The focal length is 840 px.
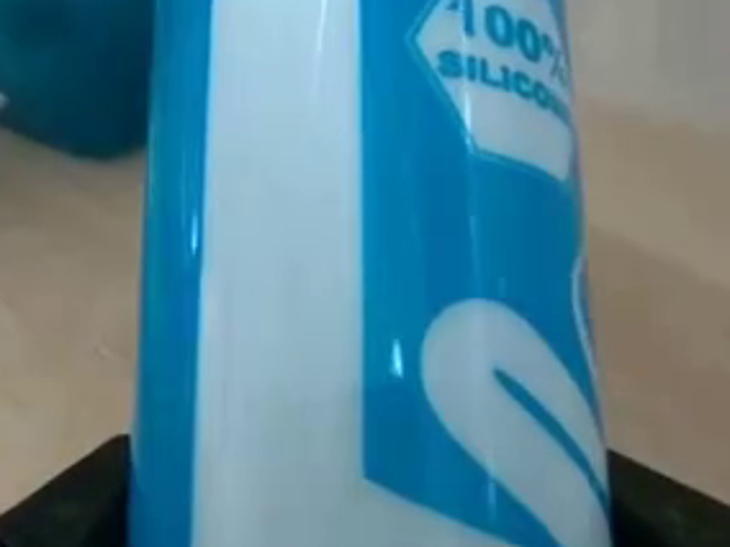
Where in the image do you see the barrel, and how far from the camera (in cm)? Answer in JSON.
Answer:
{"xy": [366, 437], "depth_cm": 6.9}

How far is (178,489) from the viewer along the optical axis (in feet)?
0.233

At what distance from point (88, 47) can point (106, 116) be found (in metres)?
0.023

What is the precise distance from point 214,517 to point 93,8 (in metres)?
0.187

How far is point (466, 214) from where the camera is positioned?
77 mm

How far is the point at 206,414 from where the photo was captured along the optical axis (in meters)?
0.071

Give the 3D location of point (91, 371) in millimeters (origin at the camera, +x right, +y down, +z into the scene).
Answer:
(-67, 24, 194)

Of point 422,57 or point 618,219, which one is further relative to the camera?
point 618,219

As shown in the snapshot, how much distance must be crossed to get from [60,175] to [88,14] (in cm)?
6.3

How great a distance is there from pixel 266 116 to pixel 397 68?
1.3 centimetres

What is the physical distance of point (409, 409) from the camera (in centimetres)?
7.0

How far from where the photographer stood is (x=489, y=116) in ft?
0.265

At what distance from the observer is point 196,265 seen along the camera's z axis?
76 mm

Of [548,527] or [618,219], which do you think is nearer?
[548,527]

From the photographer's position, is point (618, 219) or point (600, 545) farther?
point (618, 219)

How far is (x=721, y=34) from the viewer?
25.5 centimetres

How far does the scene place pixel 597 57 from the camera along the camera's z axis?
258 mm

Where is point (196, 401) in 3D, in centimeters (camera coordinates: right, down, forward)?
(-1.5, 1.1, 7.2)
